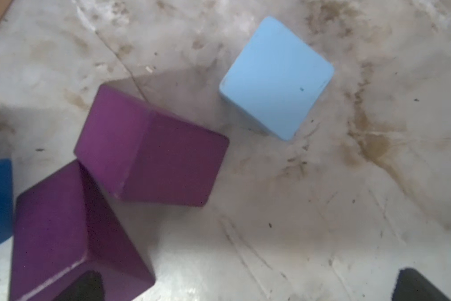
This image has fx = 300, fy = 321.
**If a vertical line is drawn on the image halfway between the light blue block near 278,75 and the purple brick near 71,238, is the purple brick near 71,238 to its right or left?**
left

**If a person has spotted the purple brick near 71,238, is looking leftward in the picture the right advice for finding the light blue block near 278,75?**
no

